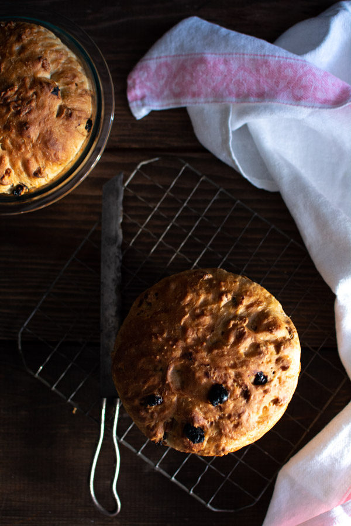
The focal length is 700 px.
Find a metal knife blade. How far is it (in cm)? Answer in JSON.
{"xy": [110, 280], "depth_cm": 71.3}
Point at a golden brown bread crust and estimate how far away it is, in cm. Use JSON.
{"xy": [203, 358], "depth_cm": 65.2}
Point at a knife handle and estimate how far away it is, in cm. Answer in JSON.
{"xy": [117, 461], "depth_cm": 69.1}
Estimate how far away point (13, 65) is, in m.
0.64
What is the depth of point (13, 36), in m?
0.65
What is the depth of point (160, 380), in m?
0.66
